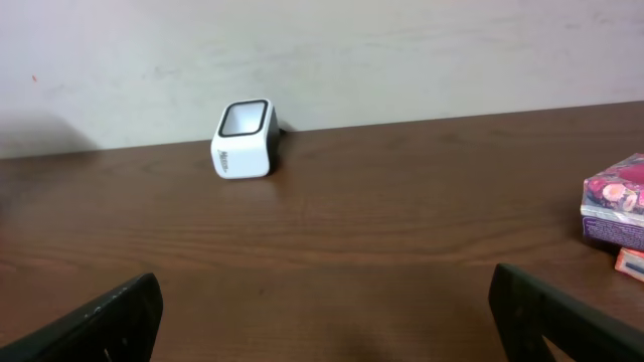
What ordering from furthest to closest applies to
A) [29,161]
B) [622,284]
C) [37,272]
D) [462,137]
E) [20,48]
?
[29,161], [20,48], [462,137], [37,272], [622,284]

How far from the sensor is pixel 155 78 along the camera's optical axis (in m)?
0.589

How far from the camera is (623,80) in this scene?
498 mm

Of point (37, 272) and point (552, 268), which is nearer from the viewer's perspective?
point (552, 268)

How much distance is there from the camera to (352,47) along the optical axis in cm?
51.7

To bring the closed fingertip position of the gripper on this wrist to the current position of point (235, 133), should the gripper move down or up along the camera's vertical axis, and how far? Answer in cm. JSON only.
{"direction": "up", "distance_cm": 10.3}

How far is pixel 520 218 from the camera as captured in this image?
13.36 inches

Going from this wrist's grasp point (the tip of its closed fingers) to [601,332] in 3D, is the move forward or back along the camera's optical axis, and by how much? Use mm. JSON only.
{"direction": "back", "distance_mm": 35}

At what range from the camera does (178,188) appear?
506 mm

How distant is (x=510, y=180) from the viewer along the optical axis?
39.6 cm

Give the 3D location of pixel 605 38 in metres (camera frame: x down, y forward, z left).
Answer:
(-0.205, 0.471, -0.416)

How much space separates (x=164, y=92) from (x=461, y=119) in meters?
0.536

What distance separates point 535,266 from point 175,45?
0.595 m

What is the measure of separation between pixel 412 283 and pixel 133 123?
24.02 inches

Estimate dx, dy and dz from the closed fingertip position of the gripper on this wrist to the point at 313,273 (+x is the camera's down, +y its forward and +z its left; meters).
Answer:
(0.057, 0.227, 0.005)

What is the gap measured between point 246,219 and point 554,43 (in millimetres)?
516

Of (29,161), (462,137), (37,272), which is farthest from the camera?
(29,161)

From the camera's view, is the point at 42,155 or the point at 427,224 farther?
the point at 42,155

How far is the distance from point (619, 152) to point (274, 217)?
0.442 meters

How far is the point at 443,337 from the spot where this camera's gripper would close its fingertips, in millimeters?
198

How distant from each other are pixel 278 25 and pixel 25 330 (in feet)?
1.606

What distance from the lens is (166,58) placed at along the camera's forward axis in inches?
22.29

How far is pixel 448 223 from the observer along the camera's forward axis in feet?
1.151

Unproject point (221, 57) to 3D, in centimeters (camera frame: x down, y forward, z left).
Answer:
(-20.7, 55.3, 16.5)

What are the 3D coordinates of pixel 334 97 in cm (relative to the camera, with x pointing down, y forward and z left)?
(-14.3, 56.5, -2.7)

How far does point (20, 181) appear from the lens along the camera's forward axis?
62.8 centimetres

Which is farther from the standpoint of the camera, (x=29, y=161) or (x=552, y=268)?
(x=29, y=161)
